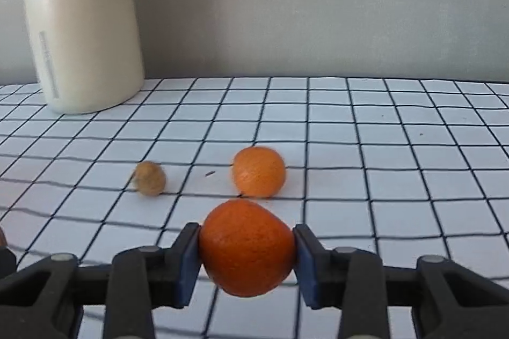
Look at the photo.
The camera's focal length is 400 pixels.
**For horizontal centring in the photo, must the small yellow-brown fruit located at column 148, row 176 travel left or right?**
Right.

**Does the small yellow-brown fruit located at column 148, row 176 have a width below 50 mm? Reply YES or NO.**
YES.

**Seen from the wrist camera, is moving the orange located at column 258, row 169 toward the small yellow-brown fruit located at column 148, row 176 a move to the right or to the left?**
Left.

